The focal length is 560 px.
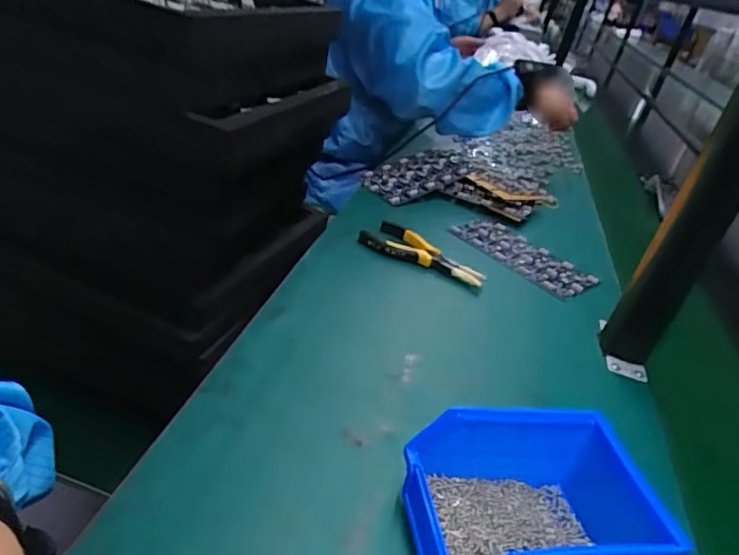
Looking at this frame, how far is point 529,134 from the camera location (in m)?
1.326

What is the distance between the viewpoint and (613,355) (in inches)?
23.26

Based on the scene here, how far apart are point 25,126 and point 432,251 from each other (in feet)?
1.444

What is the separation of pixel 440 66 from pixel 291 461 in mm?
712

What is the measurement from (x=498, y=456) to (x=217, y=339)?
1.007ft

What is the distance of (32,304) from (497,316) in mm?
505

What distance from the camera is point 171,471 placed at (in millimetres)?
361

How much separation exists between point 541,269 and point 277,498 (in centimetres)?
48.7

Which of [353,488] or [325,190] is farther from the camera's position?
[325,190]

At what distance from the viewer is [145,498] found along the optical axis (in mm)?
337

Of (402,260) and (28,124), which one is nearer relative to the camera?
(28,124)

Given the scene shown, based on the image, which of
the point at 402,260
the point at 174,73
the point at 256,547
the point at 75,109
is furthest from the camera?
the point at 402,260

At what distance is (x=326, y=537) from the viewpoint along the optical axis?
35.5 cm

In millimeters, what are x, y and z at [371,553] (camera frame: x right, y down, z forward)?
(1, 175, 355)

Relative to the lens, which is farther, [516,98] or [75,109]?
[516,98]

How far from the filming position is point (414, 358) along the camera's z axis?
527 millimetres

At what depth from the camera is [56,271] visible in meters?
0.568

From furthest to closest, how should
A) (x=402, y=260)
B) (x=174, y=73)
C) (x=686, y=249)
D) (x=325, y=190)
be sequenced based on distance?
1. (x=325, y=190)
2. (x=402, y=260)
3. (x=686, y=249)
4. (x=174, y=73)

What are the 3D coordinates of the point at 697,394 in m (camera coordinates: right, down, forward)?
(0.343, 0.122, 0.586)

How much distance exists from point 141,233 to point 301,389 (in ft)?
0.752

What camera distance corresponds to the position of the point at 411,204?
2.680 ft

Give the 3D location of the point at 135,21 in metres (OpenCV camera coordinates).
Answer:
(-0.175, -0.191, 0.420)

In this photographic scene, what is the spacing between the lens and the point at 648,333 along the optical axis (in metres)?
0.588
